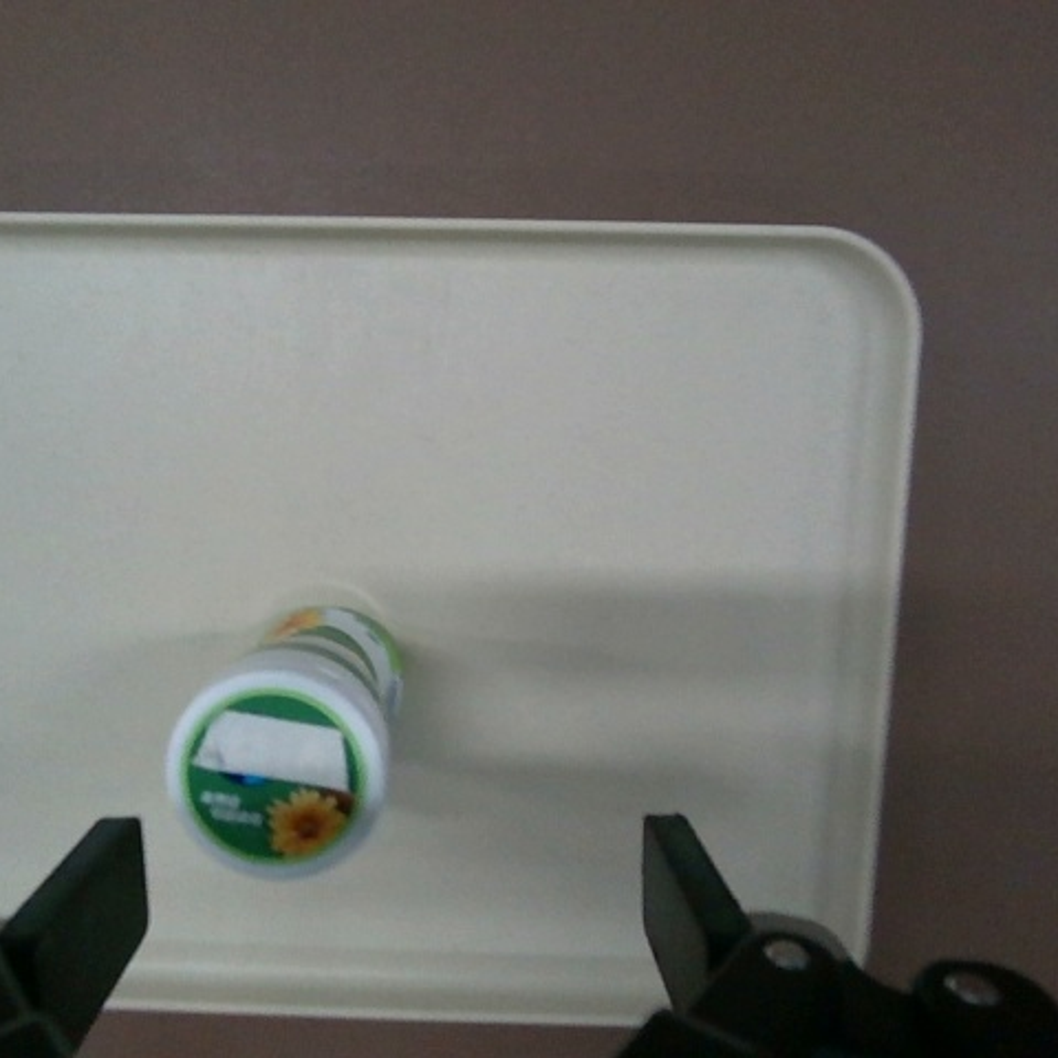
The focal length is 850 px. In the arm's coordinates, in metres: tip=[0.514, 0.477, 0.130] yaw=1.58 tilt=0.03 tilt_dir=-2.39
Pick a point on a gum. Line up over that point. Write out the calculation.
Gum: pixel (285, 761)
Where the gripper would land: (434, 645)
Gap right in the picture ≈ -0.024 m
Gap up in the picture ≈ 0.005 m (measured in the arm's xy plane; from this camera angle, the point appears below the landing spot)
Picture right, in the arm's axes = (cos(yaw), sin(yaw)) = (cos(1.58), sin(1.58)) = (-0.009, 1.000)
Picture up, in the arm's axes = (-sin(yaw), cos(yaw)) = (-1.000, -0.009)
Move = gap right * picture right + gap up * picture up = -0.024 * (-0.009, 1.000) + 0.005 * (-1.000, -0.009) = (-0.005, -0.024) m
Target = tip + move = (0.514, 0.477) + (-0.005, -0.024) = (0.509, 0.453) m
Distance to move = sqrt((-0.005)^2 + (-0.024)^2) = 0.025 m
Lined up already (within 0.02 m)? 0.025 >= 0.02, so no
